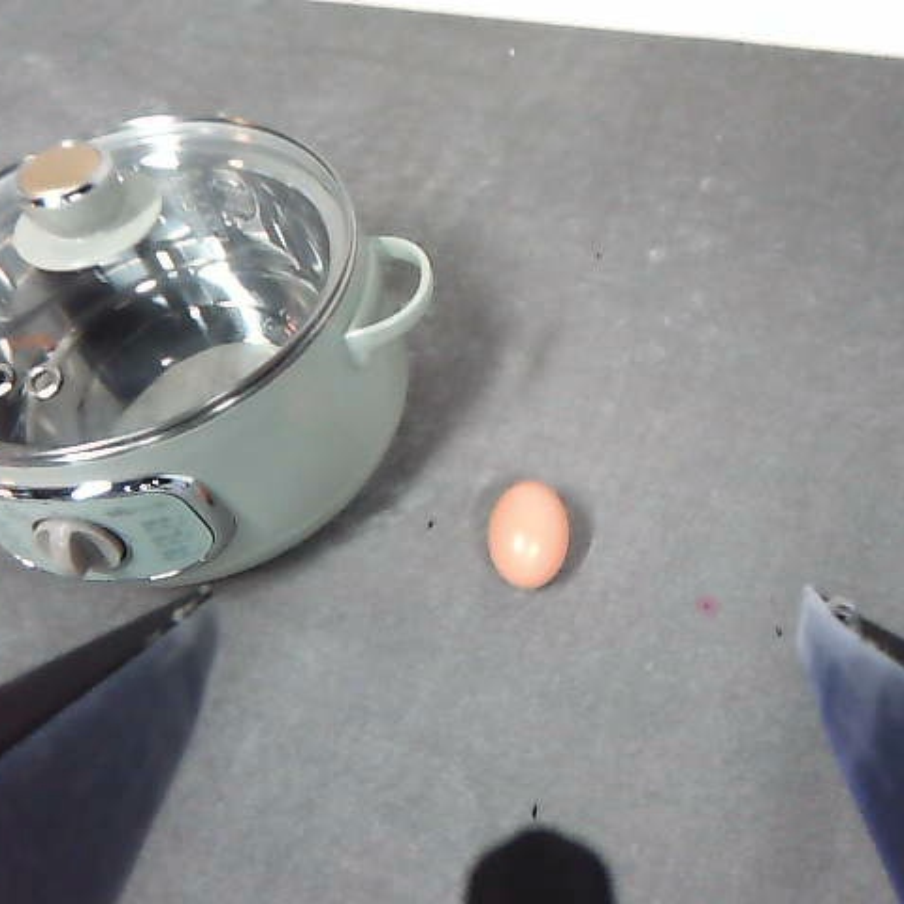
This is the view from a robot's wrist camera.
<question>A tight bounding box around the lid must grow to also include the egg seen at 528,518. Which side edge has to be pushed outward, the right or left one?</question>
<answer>right</answer>
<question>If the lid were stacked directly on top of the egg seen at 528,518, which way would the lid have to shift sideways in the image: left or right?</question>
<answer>right</answer>
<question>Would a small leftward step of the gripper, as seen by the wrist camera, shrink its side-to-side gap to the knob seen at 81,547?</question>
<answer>yes</answer>
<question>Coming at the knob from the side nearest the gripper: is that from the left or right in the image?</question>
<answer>right</answer>
